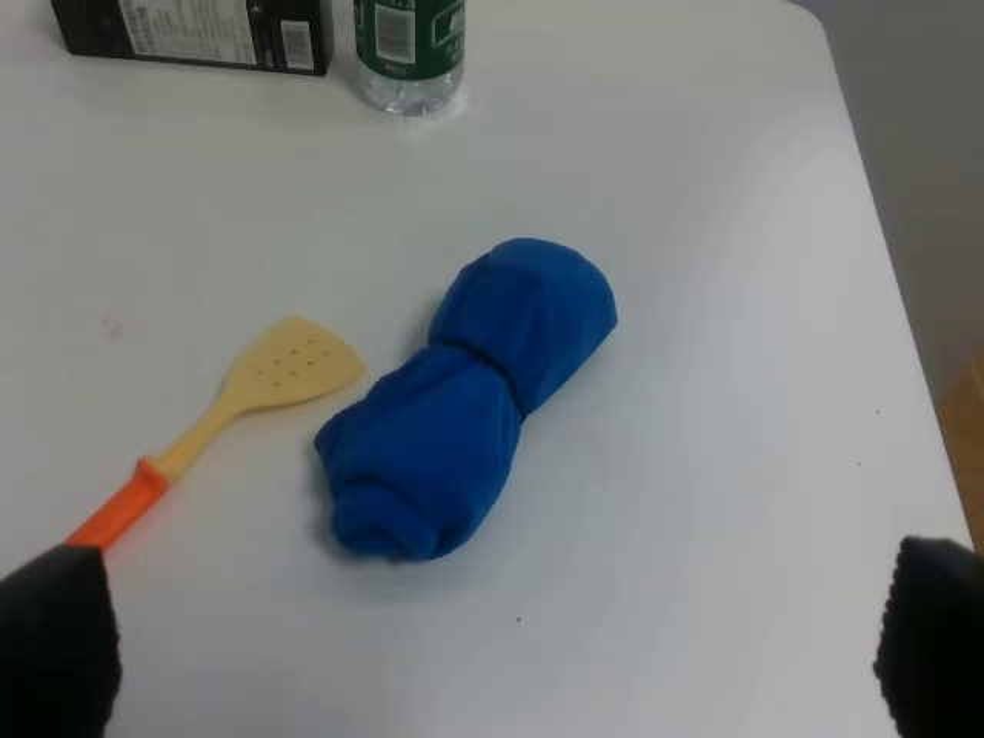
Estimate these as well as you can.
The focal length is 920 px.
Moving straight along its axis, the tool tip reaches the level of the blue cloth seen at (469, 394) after 24.3 centimeters.
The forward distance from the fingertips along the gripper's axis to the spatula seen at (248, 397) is 28.1 centimeters.
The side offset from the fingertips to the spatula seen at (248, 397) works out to 11.1 centimeters to the left.
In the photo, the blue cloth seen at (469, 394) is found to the left of the gripper.
